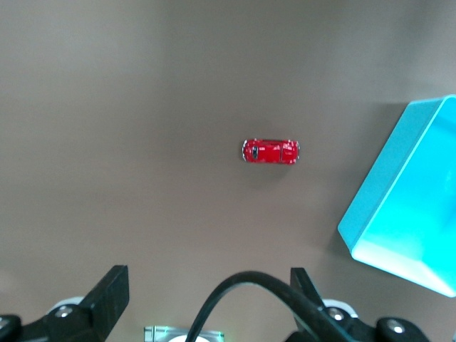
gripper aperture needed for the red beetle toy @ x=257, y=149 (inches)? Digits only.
1.6
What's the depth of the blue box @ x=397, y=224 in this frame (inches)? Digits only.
21.0
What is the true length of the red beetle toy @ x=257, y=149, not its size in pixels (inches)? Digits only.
3.8
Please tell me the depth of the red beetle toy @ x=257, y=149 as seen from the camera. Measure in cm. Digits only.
47.3
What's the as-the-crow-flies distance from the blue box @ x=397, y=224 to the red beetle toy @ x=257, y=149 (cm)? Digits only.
32.0
